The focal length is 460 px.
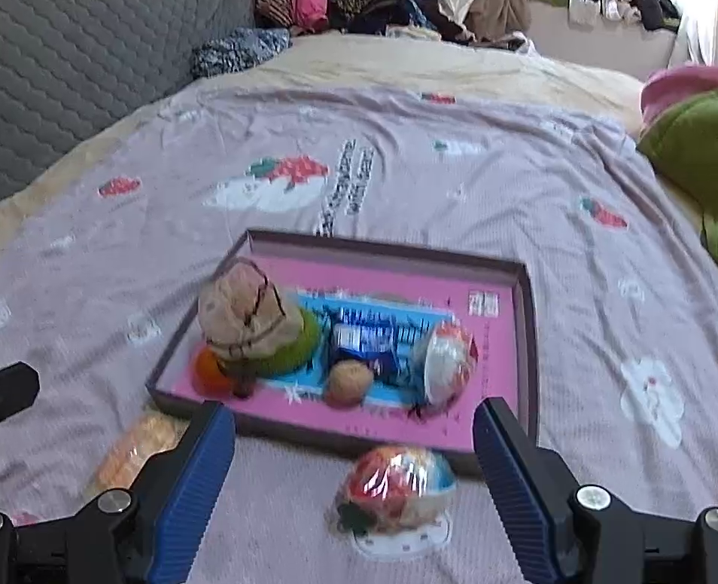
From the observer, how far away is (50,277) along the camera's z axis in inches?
18.31

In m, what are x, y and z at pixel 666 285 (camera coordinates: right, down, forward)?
(0.362, -0.007, 0.458)

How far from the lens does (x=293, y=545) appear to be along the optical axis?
26.4 cm

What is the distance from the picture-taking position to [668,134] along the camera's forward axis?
62.2 centimetres

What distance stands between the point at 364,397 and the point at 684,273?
41.6 cm

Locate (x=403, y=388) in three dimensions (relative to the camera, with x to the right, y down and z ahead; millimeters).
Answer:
(36, 79, 371)

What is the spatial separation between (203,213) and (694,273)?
2.022ft

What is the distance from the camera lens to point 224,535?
268 mm

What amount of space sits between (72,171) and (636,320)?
871mm

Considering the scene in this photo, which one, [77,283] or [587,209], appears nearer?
[77,283]

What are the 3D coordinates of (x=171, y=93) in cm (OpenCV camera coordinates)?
(-52.3, -55.3, 112.9)

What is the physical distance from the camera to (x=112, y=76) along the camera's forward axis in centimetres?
90.2

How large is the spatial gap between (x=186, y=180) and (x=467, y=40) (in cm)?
189.6

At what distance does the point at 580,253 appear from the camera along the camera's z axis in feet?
1.646

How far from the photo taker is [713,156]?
1.771 ft

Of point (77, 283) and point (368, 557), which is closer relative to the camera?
point (368, 557)

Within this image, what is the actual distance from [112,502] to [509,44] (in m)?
2.482

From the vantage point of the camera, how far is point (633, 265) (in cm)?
48.4

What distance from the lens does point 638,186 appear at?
60.0 cm

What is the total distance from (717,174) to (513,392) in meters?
0.533

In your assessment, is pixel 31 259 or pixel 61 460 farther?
pixel 31 259

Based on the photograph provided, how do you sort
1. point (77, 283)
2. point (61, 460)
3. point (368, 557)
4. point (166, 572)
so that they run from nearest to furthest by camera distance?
point (166, 572), point (368, 557), point (61, 460), point (77, 283)

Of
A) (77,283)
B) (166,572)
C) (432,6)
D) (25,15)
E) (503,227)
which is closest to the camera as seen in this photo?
(166,572)
